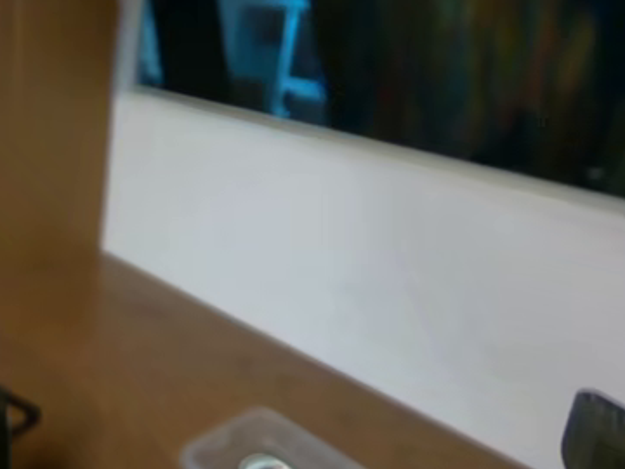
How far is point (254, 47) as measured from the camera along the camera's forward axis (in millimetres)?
978

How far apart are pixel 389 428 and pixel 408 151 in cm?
39.8

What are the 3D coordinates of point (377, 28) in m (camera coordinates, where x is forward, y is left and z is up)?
(0.838, -0.096, 0.306)

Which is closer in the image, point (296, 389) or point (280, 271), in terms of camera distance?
point (296, 389)

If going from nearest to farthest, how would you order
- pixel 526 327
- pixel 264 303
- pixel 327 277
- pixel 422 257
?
1. pixel 526 327
2. pixel 422 257
3. pixel 327 277
4. pixel 264 303

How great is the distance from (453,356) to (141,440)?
0.44 meters

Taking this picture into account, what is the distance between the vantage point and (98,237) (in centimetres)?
124.0

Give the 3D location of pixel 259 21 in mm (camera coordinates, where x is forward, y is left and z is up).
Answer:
(962, 92, 367)

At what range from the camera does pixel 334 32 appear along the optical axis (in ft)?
2.89

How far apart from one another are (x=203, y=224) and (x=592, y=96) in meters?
0.68

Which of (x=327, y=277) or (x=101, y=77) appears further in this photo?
(x=101, y=77)

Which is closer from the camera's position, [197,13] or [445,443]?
[445,443]

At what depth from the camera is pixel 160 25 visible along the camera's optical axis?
3.606 feet

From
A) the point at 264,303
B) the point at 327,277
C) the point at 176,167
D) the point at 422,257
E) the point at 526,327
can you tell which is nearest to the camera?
the point at 526,327

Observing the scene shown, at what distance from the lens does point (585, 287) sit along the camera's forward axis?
70.8cm

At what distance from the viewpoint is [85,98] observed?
3.700 ft

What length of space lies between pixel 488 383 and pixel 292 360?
318mm

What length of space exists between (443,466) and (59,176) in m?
0.89

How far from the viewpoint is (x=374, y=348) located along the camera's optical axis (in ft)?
2.90

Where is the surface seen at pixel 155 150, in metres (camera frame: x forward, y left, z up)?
(1.132, 0.321, 0.172)

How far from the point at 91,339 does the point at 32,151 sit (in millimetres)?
417

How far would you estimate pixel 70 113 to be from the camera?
3.634 ft

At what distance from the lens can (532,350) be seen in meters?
0.75
